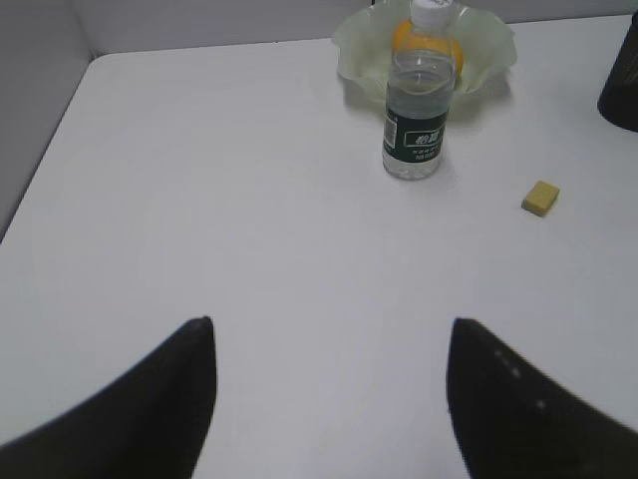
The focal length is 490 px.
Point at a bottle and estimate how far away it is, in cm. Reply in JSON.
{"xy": [422, 79], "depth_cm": 41.7}
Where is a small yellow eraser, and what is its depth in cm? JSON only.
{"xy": [539, 200], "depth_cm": 45.3}
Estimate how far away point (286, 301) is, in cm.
40.6
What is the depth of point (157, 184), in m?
0.51
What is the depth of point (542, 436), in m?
0.07
